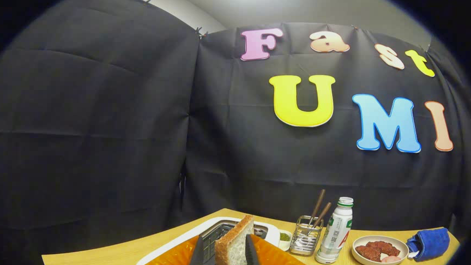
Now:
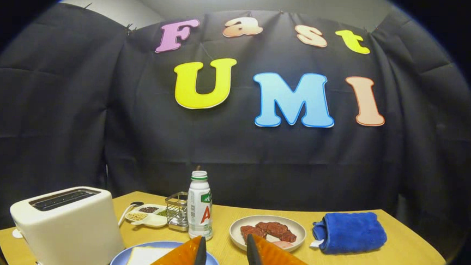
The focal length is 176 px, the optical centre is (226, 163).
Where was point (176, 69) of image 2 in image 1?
[272, 81]
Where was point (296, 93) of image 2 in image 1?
[391, 117]
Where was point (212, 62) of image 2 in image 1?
[311, 78]
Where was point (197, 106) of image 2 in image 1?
[301, 124]
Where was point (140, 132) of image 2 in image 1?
[237, 146]
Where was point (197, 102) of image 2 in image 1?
[301, 120]
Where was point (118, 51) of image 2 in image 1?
[194, 54]
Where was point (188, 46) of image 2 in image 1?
[277, 56]
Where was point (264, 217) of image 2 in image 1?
[373, 237]
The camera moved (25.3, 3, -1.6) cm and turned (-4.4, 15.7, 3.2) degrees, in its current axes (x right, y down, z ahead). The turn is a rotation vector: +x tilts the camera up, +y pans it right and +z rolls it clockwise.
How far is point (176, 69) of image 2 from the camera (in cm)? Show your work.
In image 1: (272, 81)
Lens distortion: too large to triangulate
Depth by eye ≈ 76.0 cm
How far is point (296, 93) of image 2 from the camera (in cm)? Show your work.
In image 1: (391, 117)
Lens distortion: too large to triangulate
Depth by eye ≈ 66.4 cm
